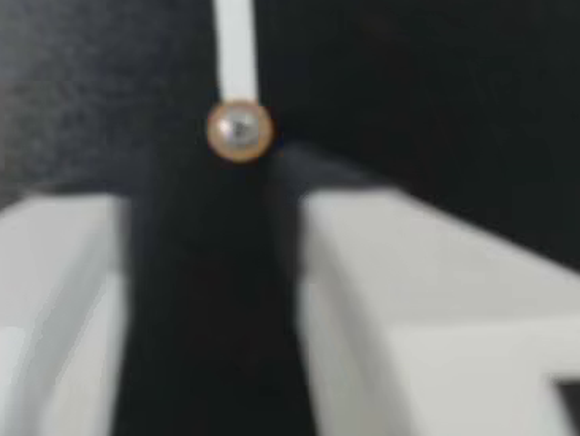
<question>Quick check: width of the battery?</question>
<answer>1.5 cm</answer>
